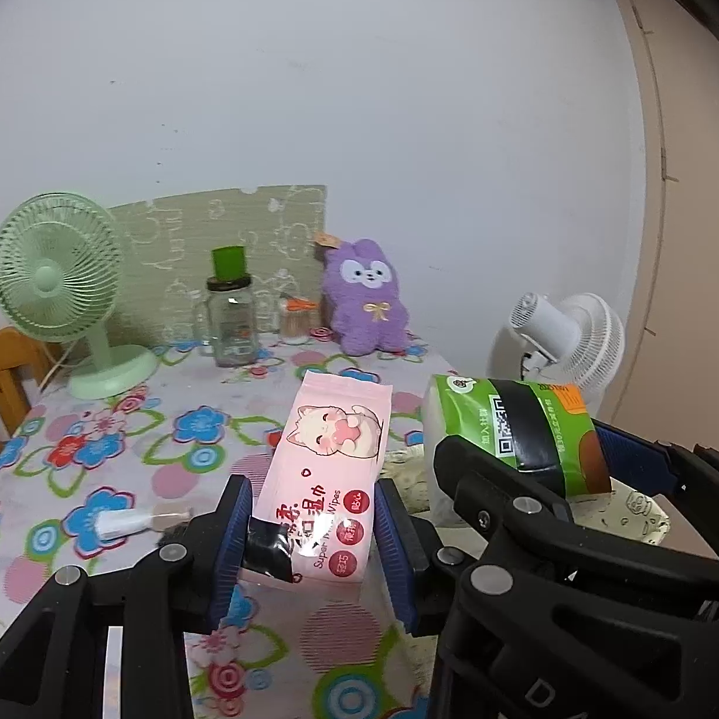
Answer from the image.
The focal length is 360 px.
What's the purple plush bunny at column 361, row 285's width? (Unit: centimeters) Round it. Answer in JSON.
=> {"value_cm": 12}
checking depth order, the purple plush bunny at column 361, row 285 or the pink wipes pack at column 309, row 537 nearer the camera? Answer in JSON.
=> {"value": "pink wipes pack"}
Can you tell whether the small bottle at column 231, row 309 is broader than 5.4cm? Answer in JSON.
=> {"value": true}
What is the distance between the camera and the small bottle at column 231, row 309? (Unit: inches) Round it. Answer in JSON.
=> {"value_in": 21}
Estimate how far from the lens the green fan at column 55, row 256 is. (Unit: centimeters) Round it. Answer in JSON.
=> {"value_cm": 35}
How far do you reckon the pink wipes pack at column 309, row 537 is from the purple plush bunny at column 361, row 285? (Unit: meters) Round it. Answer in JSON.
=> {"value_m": 0.53}
